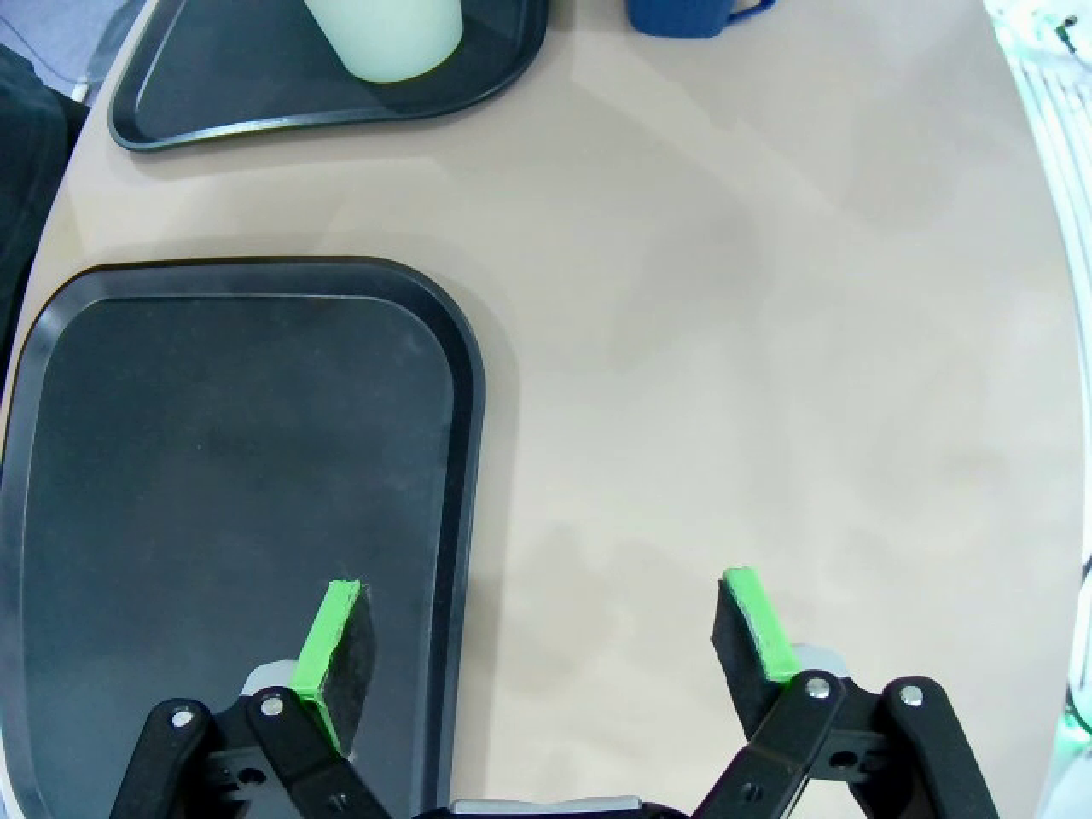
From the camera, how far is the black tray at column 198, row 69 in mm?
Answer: 289
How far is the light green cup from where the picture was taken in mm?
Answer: 243
